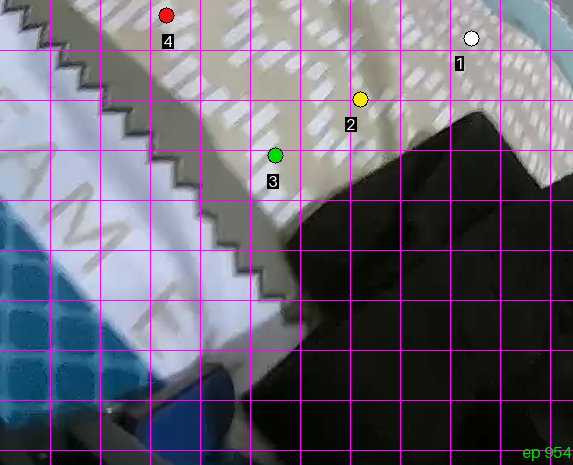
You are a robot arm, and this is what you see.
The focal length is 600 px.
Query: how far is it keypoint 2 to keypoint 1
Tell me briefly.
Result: approx 4.6 in
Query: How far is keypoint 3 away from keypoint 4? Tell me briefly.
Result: About 2.2 in.
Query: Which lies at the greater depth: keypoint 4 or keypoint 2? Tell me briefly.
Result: Keypoint 2.
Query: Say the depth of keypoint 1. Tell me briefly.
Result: 10.9 in from the camera.
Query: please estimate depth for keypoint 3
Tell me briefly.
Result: Maybe 6.7 in.
